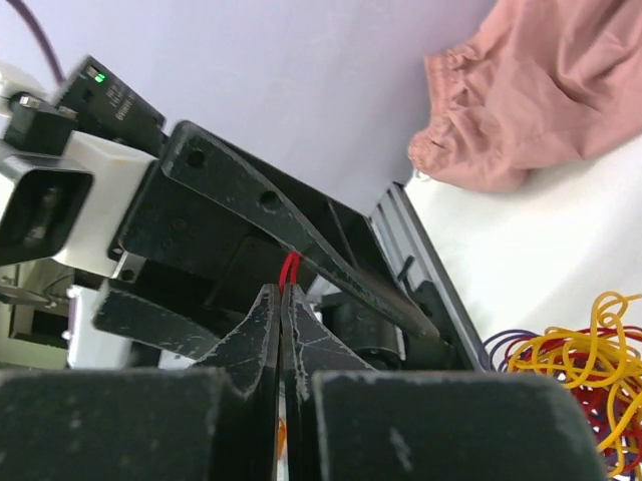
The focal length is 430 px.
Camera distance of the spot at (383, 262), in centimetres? 19.9 centimetres, roughly.
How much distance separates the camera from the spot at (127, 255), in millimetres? That's 178 millimetres.
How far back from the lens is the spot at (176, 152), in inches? I'd say 6.4 inches.
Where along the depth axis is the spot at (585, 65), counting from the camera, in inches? Approximately 15.3 inches.
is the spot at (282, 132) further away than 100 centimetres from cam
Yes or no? no
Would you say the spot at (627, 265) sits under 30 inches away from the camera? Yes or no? yes
